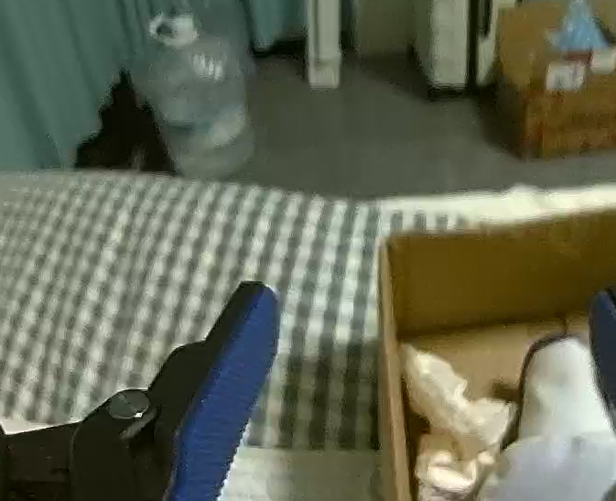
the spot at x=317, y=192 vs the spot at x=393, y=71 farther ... The spot at x=393, y=71
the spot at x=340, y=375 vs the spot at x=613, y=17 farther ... The spot at x=613, y=17
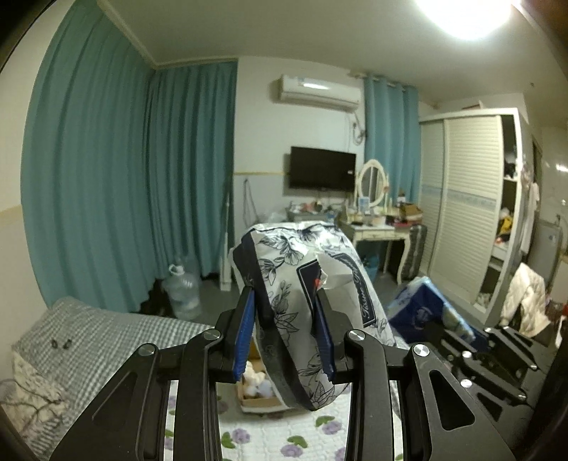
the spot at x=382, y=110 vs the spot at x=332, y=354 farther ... The spot at x=382, y=110
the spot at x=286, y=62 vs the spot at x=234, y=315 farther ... The spot at x=286, y=62
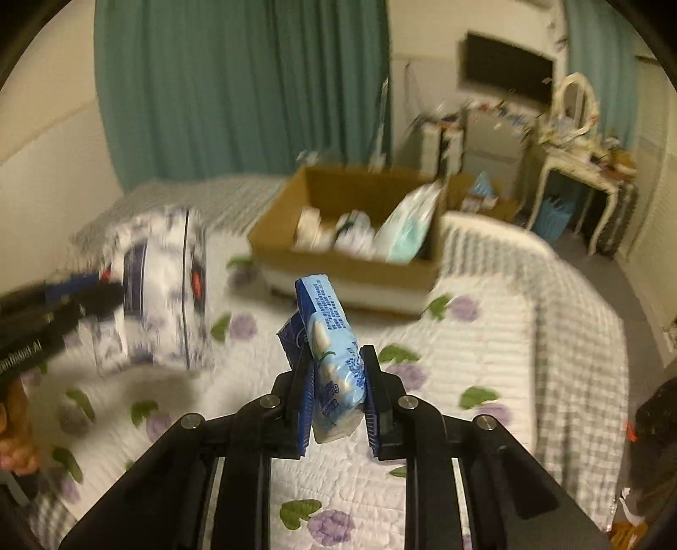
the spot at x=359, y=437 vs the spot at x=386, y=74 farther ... The spot at x=386, y=74
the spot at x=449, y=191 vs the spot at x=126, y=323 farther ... The spot at x=449, y=191
